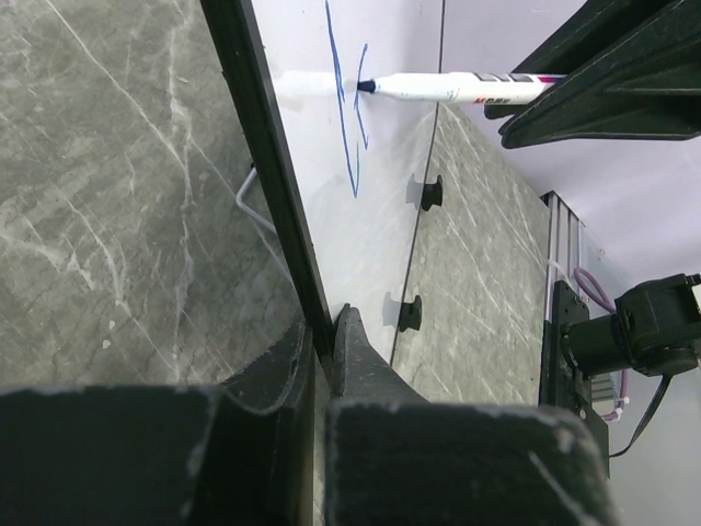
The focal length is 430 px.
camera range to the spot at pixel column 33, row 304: 8.3 in
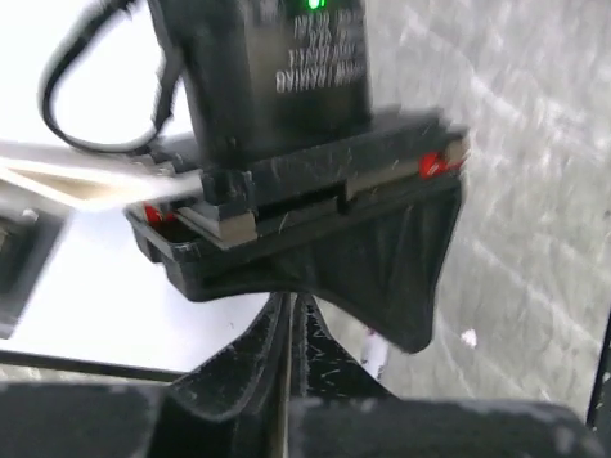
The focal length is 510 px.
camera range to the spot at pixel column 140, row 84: 10.4 in
